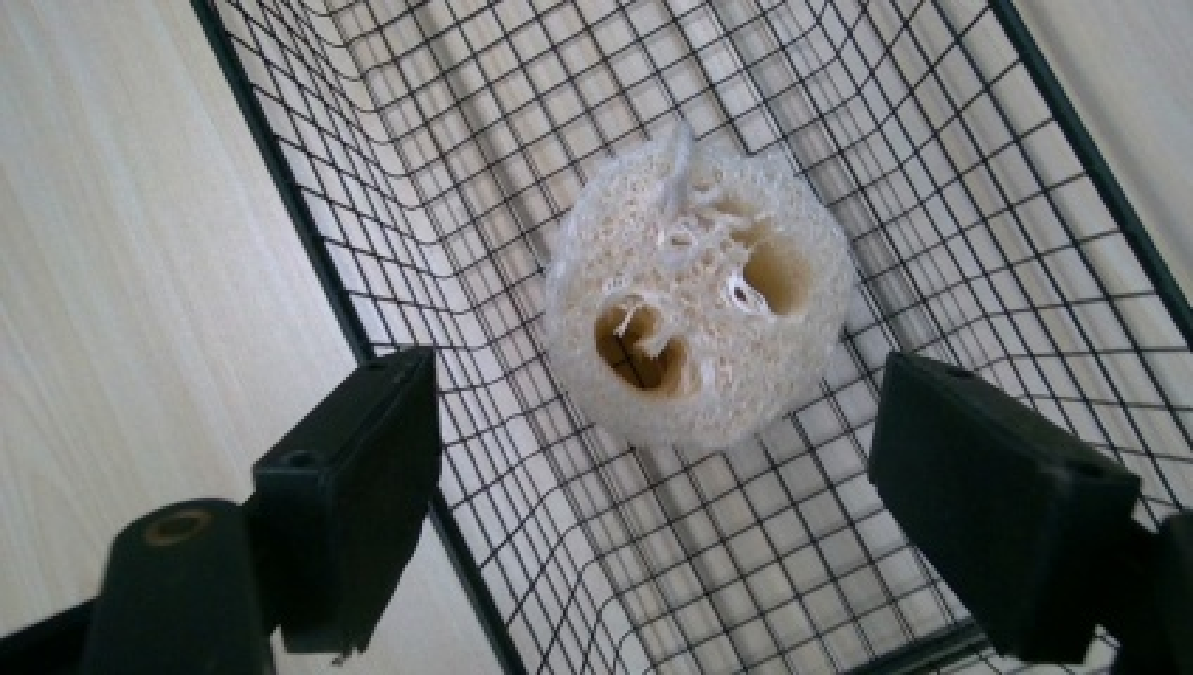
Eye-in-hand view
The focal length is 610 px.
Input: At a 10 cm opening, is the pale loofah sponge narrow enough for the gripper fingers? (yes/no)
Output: yes
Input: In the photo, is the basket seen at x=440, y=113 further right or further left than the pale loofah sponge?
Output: left
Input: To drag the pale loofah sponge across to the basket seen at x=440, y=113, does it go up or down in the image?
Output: up
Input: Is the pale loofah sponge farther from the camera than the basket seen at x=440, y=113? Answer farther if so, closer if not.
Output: closer
